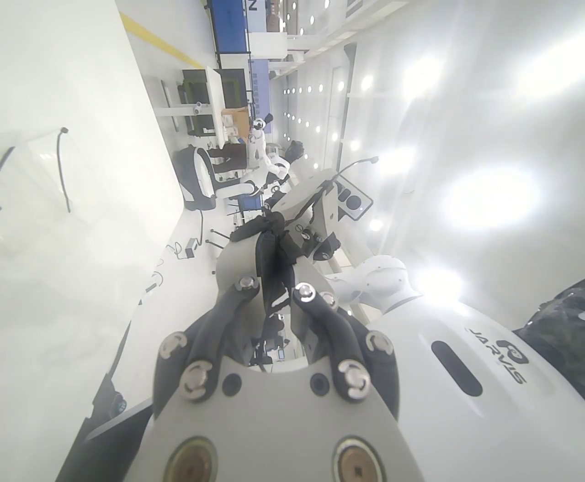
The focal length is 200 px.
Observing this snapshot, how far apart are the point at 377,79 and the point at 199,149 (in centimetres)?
431.4

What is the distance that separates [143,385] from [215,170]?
8.352 ft

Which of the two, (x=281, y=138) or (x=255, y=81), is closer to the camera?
(x=255, y=81)

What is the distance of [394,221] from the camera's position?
4.492 meters

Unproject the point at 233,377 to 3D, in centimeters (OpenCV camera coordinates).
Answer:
(-1.5, 4.3, 6.3)

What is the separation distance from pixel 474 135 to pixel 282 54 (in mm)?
5176

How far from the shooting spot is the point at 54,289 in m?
0.227

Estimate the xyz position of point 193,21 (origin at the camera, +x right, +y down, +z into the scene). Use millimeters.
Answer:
(-1559, -3881, 3625)

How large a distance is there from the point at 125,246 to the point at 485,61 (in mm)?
4763

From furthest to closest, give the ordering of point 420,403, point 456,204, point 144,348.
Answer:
1. point 456,204
2. point 144,348
3. point 420,403

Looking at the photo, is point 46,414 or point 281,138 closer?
point 46,414

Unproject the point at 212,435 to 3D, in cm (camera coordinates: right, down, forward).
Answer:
(-1.7, 4.7, 4.9)

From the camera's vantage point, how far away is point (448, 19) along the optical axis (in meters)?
3.131

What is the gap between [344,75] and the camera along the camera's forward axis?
5093 mm

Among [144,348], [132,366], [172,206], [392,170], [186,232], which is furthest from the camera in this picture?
[392,170]

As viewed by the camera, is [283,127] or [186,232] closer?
[186,232]

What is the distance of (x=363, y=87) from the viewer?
4.673 m

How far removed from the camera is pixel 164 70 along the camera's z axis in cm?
232.0

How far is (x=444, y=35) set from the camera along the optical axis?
10.497 feet

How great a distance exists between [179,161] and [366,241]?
178.18 inches

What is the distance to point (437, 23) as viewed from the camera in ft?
10.670

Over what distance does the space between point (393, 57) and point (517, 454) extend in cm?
563.3

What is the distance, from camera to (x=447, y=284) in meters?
3.678
